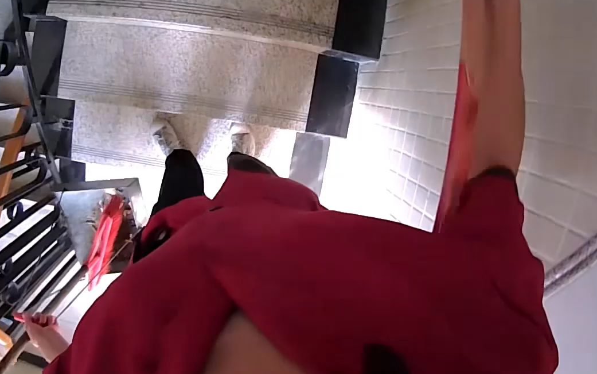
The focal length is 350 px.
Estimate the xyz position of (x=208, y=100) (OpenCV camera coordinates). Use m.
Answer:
(-0.296, -0.279, 1.102)

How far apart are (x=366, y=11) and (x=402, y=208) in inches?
21.48

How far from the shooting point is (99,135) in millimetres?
1220

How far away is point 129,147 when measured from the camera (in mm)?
1248

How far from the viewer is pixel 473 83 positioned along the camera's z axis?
0.982 ft

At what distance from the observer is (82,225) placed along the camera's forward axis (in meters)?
1.065

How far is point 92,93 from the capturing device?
40.41 inches

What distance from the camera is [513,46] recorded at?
30.2 centimetres

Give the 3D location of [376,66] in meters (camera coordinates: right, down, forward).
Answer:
(0.243, -0.364, 1.016)

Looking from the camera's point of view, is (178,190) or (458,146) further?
(178,190)

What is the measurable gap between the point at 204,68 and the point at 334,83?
437mm

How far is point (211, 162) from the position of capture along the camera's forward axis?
4.301 feet

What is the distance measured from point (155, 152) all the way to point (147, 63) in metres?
0.358

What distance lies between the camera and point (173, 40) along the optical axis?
1.021 m

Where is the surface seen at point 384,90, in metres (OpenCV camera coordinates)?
(0.248, -0.267, 0.952)

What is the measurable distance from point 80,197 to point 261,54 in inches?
30.35

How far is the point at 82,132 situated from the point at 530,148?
4.705 feet

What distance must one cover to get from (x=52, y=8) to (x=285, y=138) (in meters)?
0.984

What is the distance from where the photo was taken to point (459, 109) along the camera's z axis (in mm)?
310
